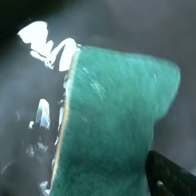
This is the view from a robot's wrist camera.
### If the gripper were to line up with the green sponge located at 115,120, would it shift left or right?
right

